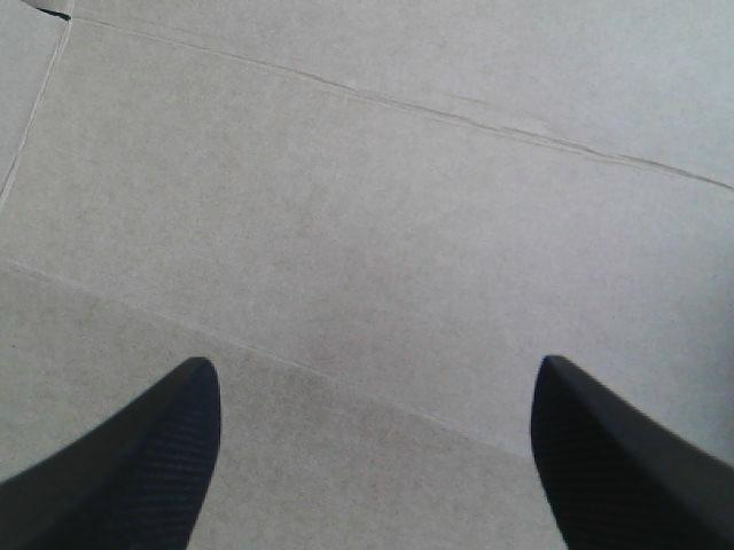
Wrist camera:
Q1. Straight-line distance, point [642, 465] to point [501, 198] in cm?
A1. About 12.7 cm

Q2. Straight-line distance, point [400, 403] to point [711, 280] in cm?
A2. About 11.2 cm

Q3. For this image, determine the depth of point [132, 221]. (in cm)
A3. About 22.5 cm

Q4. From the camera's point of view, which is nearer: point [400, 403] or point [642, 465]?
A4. Point [642, 465]

